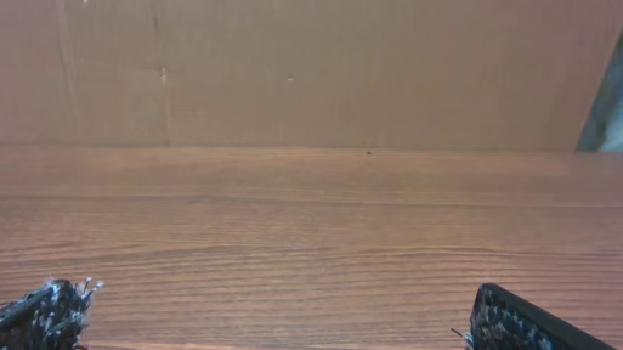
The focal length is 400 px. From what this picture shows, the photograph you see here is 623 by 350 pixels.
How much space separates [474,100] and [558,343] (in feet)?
2.004

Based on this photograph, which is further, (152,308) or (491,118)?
(491,118)

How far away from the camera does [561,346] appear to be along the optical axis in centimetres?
7.2

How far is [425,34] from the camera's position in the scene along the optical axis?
57.7cm

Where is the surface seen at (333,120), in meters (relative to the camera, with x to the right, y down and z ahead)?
(0.034, -0.086, 0.630)

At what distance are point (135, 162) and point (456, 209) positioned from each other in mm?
446

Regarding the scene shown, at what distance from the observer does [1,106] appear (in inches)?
22.85

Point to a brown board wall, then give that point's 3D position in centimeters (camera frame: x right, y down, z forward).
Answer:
(322, 38), at (1.6, -20.0, 57.1)

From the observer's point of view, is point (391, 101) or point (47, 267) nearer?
point (47, 267)

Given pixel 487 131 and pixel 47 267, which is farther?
pixel 487 131

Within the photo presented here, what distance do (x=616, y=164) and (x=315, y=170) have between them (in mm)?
459

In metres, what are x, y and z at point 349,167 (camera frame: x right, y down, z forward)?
(0.054, -0.012, 0.585)

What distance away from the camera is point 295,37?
56.7 centimetres

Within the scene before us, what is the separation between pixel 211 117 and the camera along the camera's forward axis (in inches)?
24.18

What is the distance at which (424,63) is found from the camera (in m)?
0.597

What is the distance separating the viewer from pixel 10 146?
0.597m

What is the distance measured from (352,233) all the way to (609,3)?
500mm

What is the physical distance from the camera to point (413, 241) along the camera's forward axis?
1.418 feet
